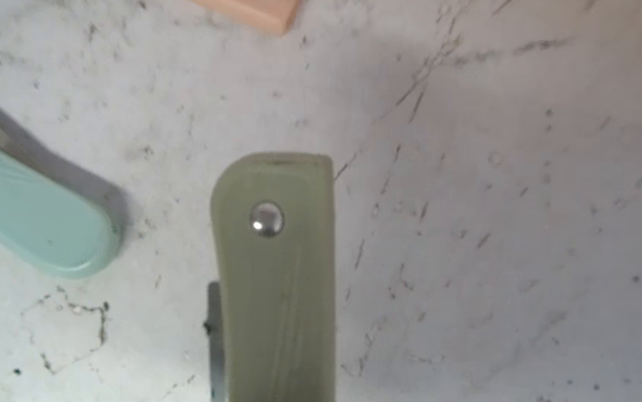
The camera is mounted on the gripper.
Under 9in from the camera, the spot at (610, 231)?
Yes
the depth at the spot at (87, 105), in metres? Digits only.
0.145
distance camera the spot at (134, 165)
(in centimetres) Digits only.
14.5
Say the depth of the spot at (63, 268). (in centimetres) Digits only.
13.5
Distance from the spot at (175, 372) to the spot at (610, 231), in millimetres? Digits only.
125
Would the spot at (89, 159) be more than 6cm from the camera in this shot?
Yes
